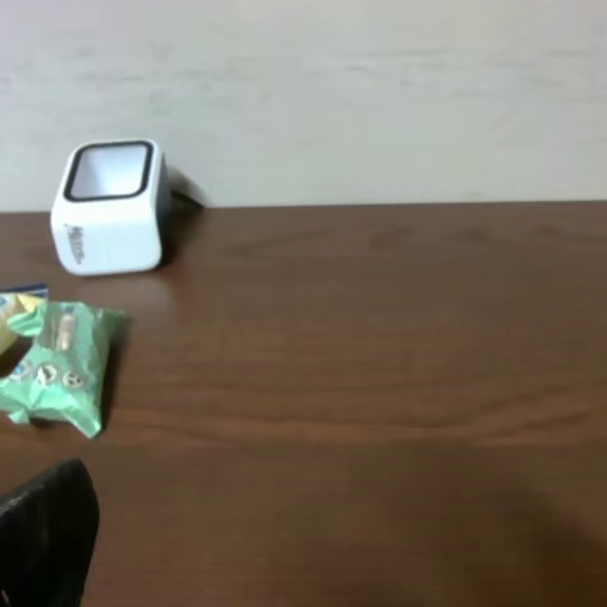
Figure out the distance from the fingertips to the green packet.
a: 295 mm
b: 123 mm
c: 191 mm
d: 457 mm
a
